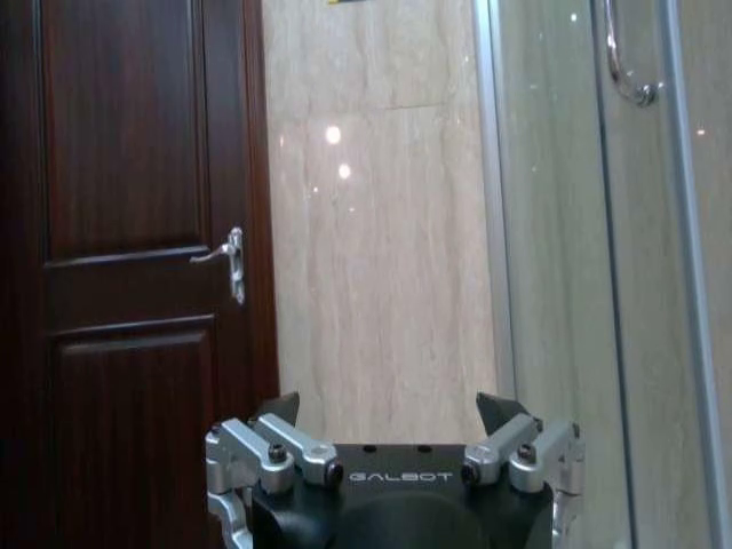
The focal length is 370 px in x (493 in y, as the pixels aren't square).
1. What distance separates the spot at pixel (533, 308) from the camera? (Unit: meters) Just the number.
0.746
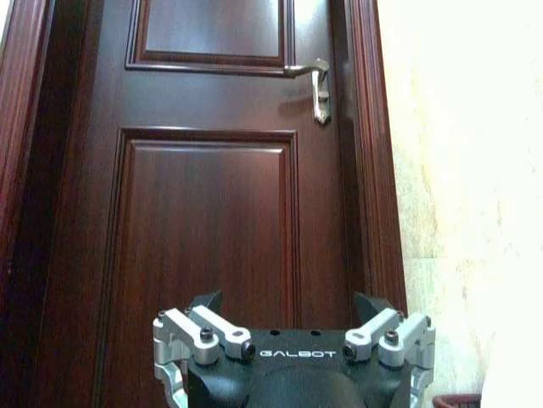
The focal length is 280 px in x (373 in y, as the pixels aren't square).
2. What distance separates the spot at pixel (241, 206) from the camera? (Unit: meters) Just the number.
0.669
